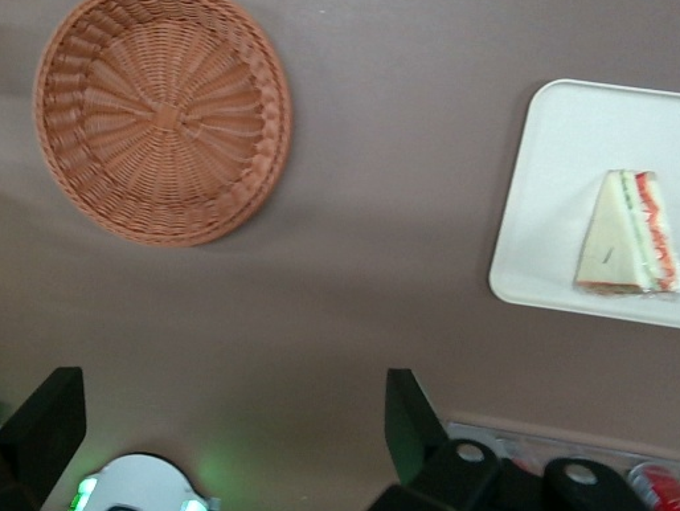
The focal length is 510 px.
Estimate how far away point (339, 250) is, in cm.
63.7
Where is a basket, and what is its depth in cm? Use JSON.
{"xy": [163, 106], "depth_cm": 60.6}
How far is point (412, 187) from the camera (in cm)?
61.1
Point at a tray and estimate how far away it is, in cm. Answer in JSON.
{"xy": [586, 129], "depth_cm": 57.4}
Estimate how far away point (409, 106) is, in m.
0.590
